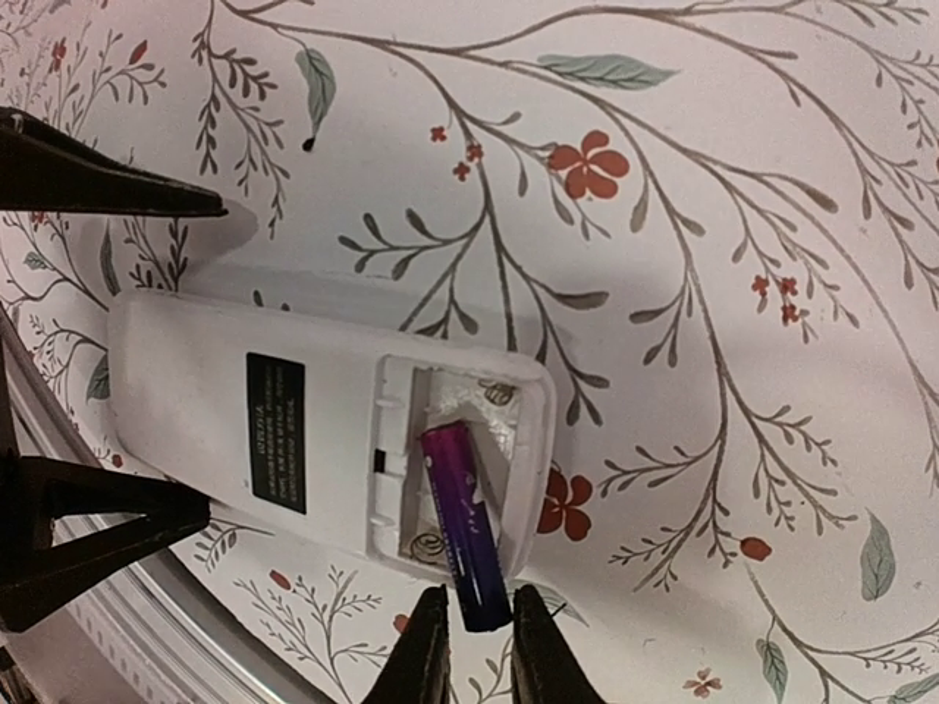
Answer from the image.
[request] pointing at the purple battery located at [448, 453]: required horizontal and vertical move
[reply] That's 6 mm to the left and 27 mm up.
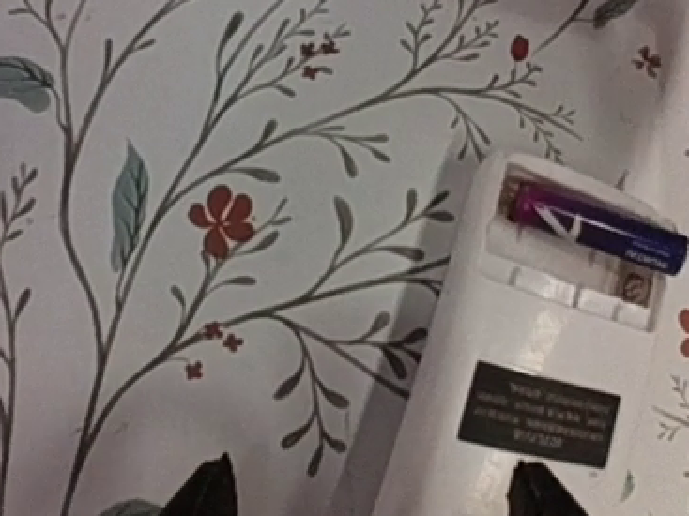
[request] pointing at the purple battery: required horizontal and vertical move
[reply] That's 42 mm to the right and 16 mm up.
